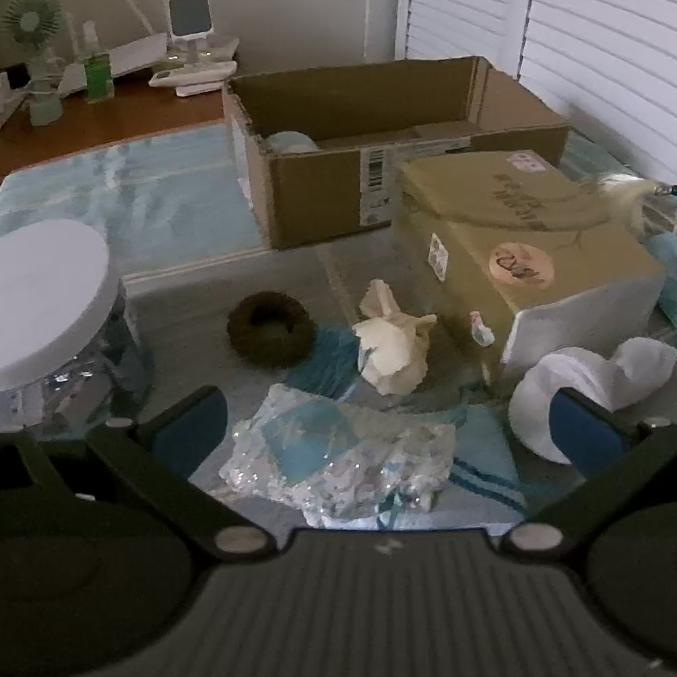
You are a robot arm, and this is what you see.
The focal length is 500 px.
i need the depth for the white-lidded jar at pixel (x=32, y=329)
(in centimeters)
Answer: Close to 16.0 cm.
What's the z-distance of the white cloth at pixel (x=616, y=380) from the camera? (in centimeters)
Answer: The white cloth at pixel (x=616, y=380) sits about 20.7 cm away.
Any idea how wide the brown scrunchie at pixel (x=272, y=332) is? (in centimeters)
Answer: My estimate is 4.5 cm.
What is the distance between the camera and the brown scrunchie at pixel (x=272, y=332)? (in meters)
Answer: Roughly 0.252 m from the viewpoint.
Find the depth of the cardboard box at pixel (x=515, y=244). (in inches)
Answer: It's about 8.9 in away.
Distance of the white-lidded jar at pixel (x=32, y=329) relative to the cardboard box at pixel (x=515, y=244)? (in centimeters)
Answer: roughly 21.1 cm
